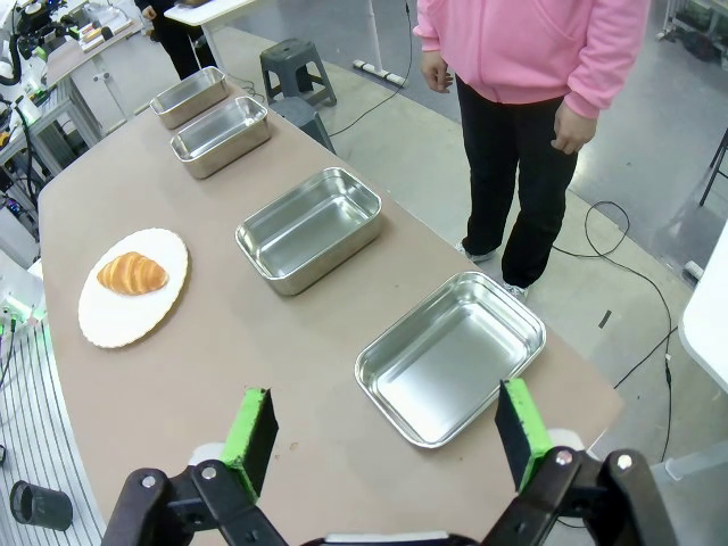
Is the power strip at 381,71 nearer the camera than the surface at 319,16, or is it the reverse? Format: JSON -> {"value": "power strip at 381,71"}
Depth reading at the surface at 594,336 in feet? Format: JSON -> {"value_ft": 4.3}
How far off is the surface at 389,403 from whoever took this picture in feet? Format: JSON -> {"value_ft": 1.4}
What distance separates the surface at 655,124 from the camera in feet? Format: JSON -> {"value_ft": 6.2}
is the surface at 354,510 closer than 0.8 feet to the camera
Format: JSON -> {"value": false}
